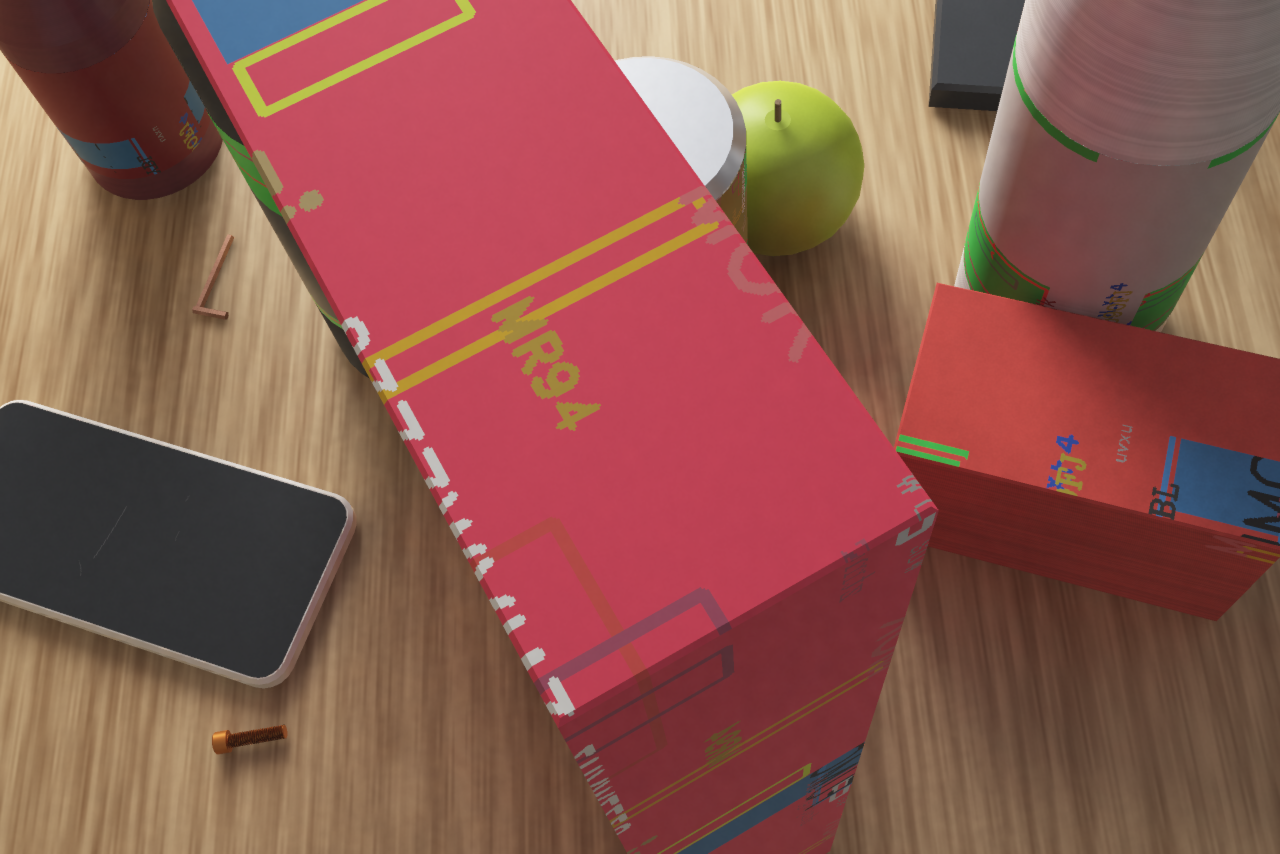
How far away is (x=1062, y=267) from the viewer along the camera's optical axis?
0.435 m

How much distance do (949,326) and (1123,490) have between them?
0.076 meters

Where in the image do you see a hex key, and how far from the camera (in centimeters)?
(211, 282), 56.4 centimeters

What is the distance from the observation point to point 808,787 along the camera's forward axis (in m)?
0.321

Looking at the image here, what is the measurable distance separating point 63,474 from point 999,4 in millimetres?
418

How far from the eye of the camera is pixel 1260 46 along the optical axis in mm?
343

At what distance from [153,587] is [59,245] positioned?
16.8 cm

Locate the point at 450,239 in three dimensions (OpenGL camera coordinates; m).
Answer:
(-0.028, 0.028, -0.208)

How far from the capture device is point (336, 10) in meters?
0.229

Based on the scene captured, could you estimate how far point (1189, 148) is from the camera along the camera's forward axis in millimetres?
373

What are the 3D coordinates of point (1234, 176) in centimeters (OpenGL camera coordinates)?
(16.9, 7.1, -39.7)

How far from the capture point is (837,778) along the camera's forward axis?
1.091 feet

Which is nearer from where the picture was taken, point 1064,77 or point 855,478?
point 855,478

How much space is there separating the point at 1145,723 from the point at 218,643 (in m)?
0.319

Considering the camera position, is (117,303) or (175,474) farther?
(117,303)

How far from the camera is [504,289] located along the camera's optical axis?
0.668 feet

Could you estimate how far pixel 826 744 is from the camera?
0.287m

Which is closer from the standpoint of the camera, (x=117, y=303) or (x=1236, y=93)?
(x=1236, y=93)
